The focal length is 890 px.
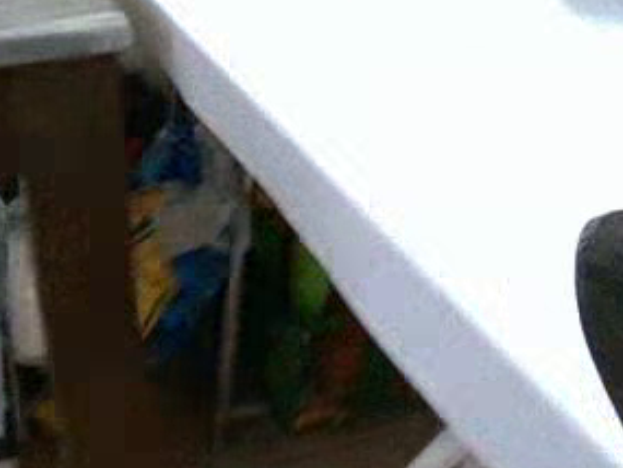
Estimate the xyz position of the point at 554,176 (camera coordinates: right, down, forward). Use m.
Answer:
(0.088, -0.022, 0.334)

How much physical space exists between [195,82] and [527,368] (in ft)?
0.92

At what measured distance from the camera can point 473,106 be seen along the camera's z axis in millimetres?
388

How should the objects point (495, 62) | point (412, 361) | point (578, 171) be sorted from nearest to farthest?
point (412, 361) → point (578, 171) → point (495, 62)

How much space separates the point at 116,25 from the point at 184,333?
1.727ft

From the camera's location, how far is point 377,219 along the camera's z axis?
0.30 meters

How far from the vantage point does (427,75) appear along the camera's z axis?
41.8cm

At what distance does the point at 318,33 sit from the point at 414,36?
5.0cm

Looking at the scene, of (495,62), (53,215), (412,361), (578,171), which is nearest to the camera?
(412,361)

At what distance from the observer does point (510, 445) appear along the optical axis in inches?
9.74

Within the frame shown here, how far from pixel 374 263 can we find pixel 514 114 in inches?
4.59

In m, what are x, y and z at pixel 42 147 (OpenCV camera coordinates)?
(-0.154, -0.049, 0.496)

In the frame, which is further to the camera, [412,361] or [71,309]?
[71,309]

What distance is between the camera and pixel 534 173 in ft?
1.10

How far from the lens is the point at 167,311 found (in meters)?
0.93

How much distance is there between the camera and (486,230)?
0.30m

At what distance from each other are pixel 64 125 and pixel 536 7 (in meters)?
0.28

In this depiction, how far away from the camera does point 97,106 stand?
49.0 centimetres

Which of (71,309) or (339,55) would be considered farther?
(71,309)

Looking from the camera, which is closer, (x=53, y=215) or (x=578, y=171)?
(x=578, y=171)

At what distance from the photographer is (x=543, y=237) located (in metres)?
0.30

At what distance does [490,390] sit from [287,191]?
145 millimetres

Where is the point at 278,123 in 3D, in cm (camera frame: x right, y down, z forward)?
(-1.4, -4.6, 37.1)
